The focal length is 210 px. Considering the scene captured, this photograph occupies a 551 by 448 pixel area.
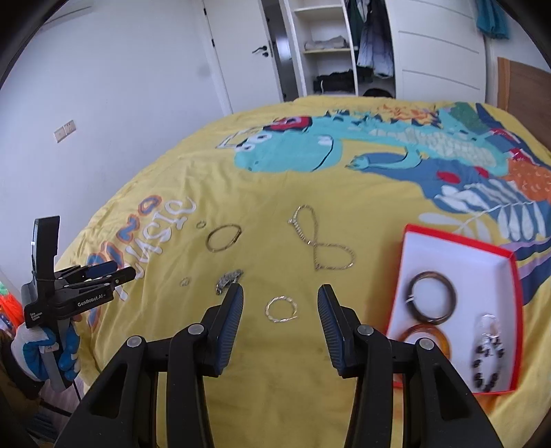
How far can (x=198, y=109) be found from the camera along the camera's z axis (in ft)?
5.913

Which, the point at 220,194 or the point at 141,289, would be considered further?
the point at 220,194

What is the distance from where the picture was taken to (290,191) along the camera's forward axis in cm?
41.7

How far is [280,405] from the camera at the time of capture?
167 mm

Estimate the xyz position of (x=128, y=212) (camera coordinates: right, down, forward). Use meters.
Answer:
(-0.457, -0.068, 0.520)

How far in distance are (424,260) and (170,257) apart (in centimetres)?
41.7

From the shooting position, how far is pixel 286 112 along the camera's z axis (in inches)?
34.81

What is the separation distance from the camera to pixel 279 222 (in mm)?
362

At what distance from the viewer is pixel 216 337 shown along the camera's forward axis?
2.87 inches

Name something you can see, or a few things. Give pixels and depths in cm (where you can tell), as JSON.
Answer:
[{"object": "dark brown bangle", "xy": [432, 297]}, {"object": "open wardrobe", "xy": [327, 52]}, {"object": "red box", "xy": [448, 255], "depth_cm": 24.0}, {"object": "beaded bracelet", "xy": [487, 362]}, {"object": "twisted silver bangle", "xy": [281, 309]}, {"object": "amber bangle", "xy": [444, 341]}]

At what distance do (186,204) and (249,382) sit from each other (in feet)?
1.337

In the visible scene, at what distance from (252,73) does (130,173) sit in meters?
1.398

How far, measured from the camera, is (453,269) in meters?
0.225

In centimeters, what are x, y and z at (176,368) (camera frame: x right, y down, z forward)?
(-3.4, 4.3, 5.2)

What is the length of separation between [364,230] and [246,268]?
0.189 meters

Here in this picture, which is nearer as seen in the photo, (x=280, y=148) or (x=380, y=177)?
(x=380, y=177)

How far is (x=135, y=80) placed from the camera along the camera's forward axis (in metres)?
1.053

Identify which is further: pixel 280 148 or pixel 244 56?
pixel 244 56
